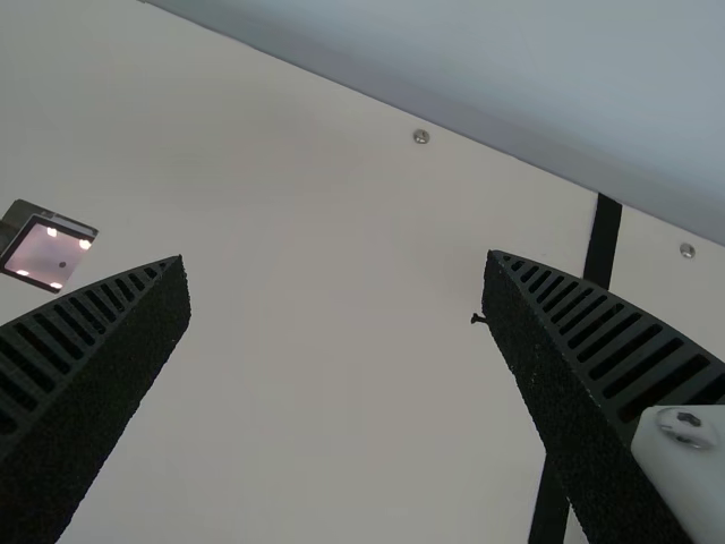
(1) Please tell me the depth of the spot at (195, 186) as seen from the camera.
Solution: about 0.339 m
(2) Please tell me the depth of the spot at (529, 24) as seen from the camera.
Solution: about 0.328 m
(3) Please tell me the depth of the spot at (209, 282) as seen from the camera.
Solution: about 0.318 m
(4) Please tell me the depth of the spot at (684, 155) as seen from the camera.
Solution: about 0.381 m
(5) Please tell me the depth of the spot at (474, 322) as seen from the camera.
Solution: about 0.340 m
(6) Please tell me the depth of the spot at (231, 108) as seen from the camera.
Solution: about 0.365 m
